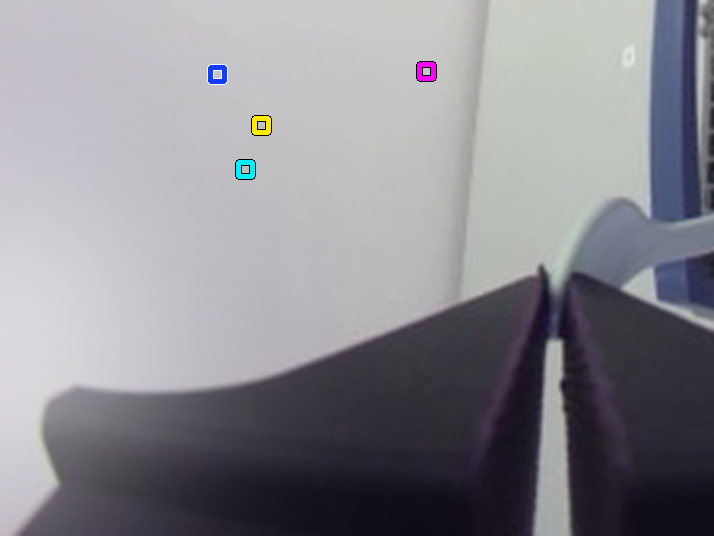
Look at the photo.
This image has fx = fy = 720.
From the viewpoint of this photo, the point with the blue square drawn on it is 71.7 centimetres away.
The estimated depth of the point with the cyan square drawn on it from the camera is 72.9 centimetres.
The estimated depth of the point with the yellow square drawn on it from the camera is 73.4 centimetres.
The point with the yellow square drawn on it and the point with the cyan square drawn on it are 4.9 centimetres apart.
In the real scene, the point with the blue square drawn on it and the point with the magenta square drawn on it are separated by 24.7 centimetres, point to point.
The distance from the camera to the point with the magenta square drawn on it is 80.6 centimetres.
